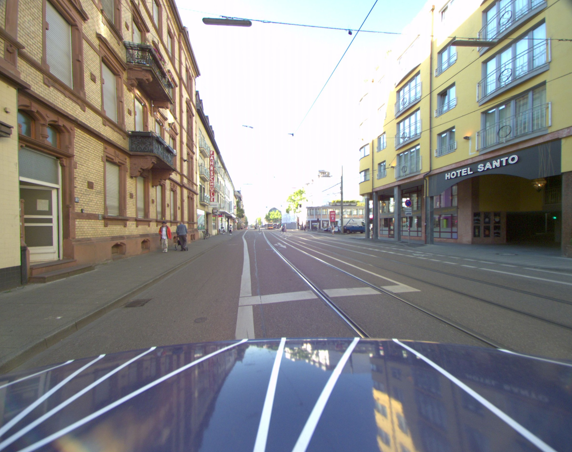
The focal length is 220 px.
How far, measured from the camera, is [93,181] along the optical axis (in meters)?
7.39

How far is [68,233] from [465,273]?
1263 cm

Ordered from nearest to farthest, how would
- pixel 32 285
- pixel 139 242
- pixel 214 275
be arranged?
pixel 32 285 → pixel 214 275 → pixel 139 242

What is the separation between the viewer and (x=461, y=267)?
8.40m

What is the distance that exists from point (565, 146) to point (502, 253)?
5.25 m

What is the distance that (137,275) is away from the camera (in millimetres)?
7041

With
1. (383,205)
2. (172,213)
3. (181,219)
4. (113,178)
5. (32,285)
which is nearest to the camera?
(32,285)

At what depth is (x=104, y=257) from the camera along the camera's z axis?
7.73 metres

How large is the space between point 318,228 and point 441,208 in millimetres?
29372

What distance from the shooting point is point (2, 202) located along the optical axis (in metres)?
4.48

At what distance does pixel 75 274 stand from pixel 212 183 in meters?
22.5

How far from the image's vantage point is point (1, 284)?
14.4 feet

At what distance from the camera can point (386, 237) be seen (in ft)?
83.1

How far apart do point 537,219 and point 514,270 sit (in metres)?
23.5

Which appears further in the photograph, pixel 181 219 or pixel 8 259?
pixel 181 219

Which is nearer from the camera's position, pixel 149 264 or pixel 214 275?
pixel 214 275

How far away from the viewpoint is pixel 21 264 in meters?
4.82

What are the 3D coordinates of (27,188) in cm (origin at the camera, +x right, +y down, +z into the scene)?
(-646, -94, 535)

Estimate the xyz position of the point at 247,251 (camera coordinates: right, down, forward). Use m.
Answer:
(-2.51, 1.68, 14.02)

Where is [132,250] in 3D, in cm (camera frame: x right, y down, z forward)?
(-687, 110, 958)

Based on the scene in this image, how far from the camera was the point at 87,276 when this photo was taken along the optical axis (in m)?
6.41

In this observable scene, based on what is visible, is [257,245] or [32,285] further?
[257,245]

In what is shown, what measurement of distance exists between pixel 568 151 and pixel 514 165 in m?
1.84
